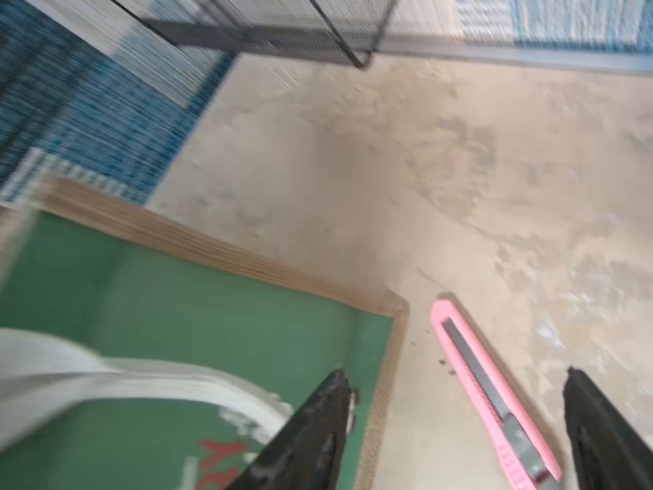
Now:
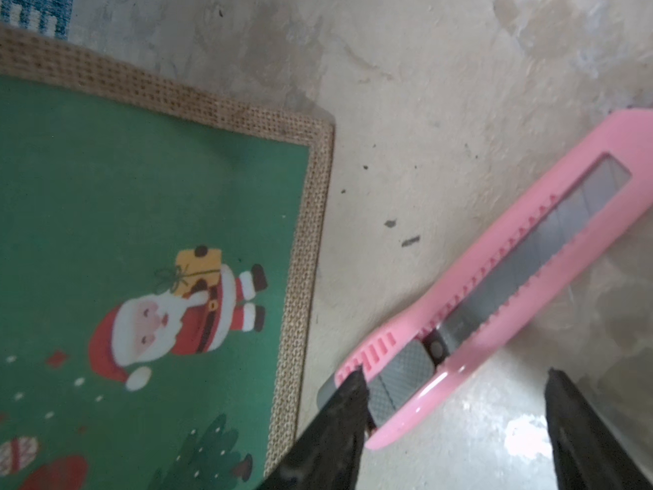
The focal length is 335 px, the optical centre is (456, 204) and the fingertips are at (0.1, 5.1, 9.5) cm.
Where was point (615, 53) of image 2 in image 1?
[542, 295]
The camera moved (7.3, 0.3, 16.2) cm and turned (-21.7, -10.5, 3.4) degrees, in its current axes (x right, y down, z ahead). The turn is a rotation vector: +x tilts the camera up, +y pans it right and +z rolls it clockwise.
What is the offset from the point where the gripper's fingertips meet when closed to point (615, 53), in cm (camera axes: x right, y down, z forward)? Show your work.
Match in image 1: (542, 295)
Lens distortion: small, but non-square pixels can throw off triangulation
Depth ≈ 10.0 cm
Right of the camera ≈ 4.8 cm
Down from the camera ≈ -4.2 cm
Offset = (right, down, depth) - fingertips = (4.8, -4.2, 10.0) - (0.1, 5.1, 9.5) = (4.7, -9.3, 0.5) cm
Between the fingers? no
